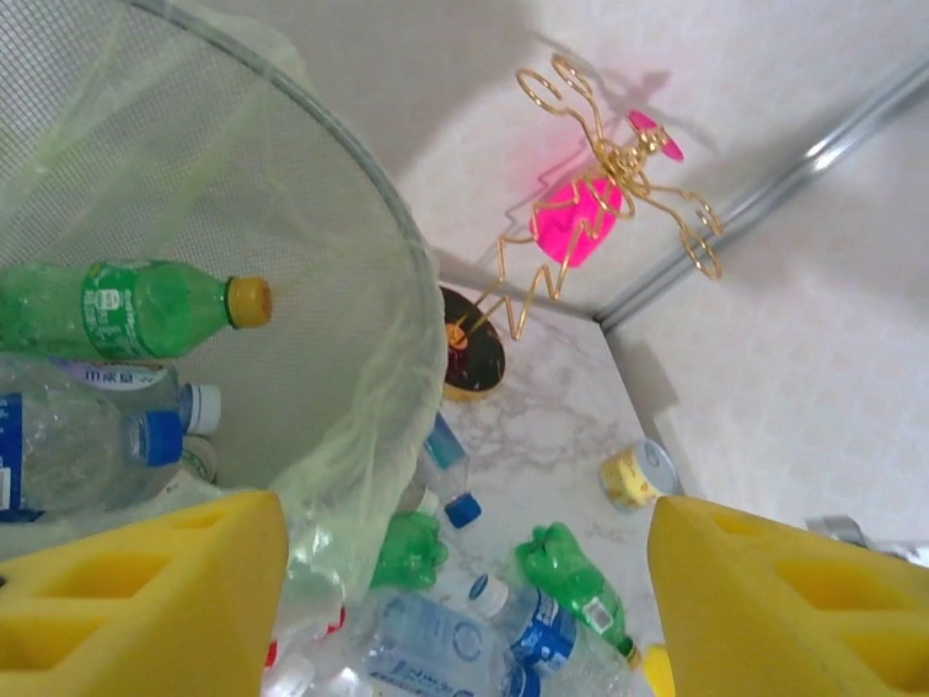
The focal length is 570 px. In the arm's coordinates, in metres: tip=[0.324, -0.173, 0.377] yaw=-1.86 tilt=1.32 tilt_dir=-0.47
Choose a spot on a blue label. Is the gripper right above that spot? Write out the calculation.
Blue label: pixel (543, 646)
Where the gripper would land: (285, 635)
Error right in the image: about 0.295 m
Error up in the image: about 0.094 m
Image right, in the arm's axes = (cos(yaw), sin(yaw)) = (cos(-1.86), sin(-1.86)) = (-0.285, -0.958)
Image up, in the arm's axes = (-sin(yaw), cos(yaw)) = (0.958, -0.285)
Move = error right * image right + error up * image up = 0.295 * (-0.285, -0.958) + 0.094 * (0.958, -0.285) = (0.006, -0.309) m
Target = tip + move = (0.324, -0.173) + (0.006, -0.309) = (0.330, -0.482) m
Length of the move = sqrt(0.006^2 + (-0.309)^2) = 0.309 m
Lined up (within 0.02 m)? 0.309 >= 0.02, so no
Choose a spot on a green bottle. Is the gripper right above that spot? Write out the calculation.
Green bottle: pixel (113, 311)
Where the gripper would land: (285, 635)
Error right in the image: about -0.089 m
Error up in the image: about 0.180 m
Image right, in the arm's axes = (cos(yaw), sin(yaw)) = (cos(-1.86), sin(-1.86)) = (-0.285, -0.958)
Image up, in the arm's axes = (-sin(yaw), cos(yaw)) = (0.958, -0.285)
Move = error right * image right + error up * image up = -0.089 * (-0.285, -0.958) + 0.180 * (0.958, -0.285) = (0.198, 0.034) m
Target = tip + move = (0.324, -0.173) + (0.198, 0.034) = (0.522, -0.139) m
Length of the move = sqrt(0.198^2 + 0.034^2) = 0.201 m
Lined up (within 0.02 m)? 0.201 >= 0.02, so no
